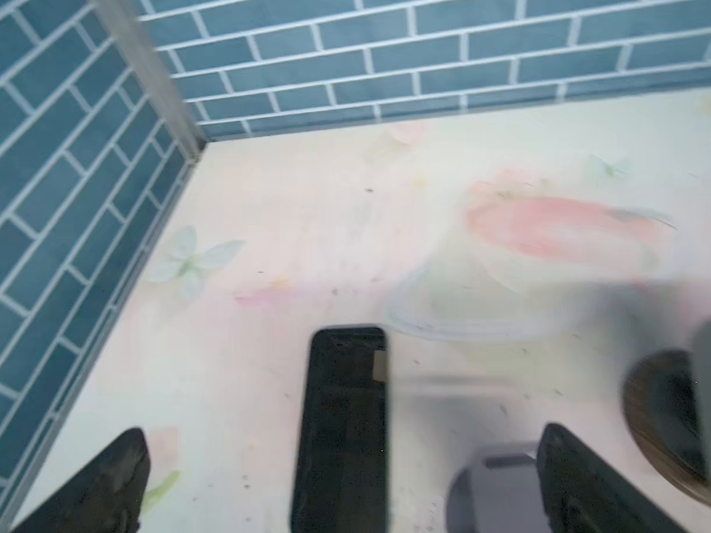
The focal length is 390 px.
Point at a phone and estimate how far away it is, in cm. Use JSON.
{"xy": [340, 493], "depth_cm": 28.6}
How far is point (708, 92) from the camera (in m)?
0.457
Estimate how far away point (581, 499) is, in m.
0.077
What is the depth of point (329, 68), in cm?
56.3
